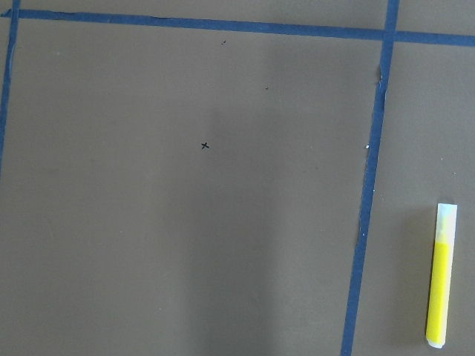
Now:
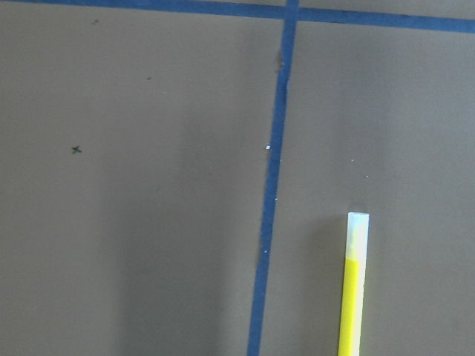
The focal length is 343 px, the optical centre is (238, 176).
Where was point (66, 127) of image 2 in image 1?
[197, 128]
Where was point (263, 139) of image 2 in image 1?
[363, 140]
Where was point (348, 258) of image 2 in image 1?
[438, 241]
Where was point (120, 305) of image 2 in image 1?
[237, 276]
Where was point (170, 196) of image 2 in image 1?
[282, 185]
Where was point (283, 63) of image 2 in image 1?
[382, 76]
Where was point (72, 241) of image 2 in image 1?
[198, 221]
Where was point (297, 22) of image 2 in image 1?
[395, 43]
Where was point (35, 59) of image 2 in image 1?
[175, 73]
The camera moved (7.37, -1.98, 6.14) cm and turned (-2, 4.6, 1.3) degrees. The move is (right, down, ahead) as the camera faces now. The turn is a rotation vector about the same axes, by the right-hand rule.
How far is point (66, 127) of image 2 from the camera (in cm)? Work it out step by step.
Same point in image 1: (197, 128)
Lens distortion: small
With the camera's turn undone = (197, 128) rotated by (2, -4.6, -1.3) degrees = (167, 116)
Disparity in x = 167 - 66 = 101 px
Pixels from centre = 167 - 238 = -71 px
Depth = (focal length * move right - pixels from centre * move ahead) / disparity = (343 * 7.37 - (-71) * 6.14) / 101 = (2527.91 - (-435.94)) / 101 = 2963.85 / 101 = 29.3 cm
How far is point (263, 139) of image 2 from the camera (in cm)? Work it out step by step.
Same point in image 1: (363, 140)
Lens distortion: small
With the camera's turn undone = (363, 140) rotated by (2, -4.6, -1.3) degrees = (332, 126)
Disparity in x = 332 - 263 = 69 px
Pixels from centre = 332 - 238 = 94 px
Depth = (focal length * move right - pixels from centre * move ahead) / disparity = (343 * 7.37 - 94 * 6.14) / 69 = (2527.91 - 577.16) / 69 = 1950.75 / 69 = 28.3 cm
